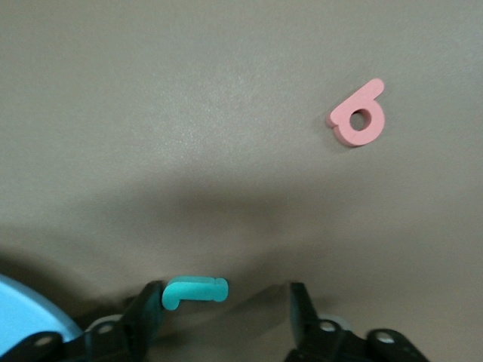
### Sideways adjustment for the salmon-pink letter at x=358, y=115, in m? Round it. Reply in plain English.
It's 0.07 meters right.

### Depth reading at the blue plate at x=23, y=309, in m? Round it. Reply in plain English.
About 0.13 meters.

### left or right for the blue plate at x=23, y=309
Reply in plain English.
Left, that's it.

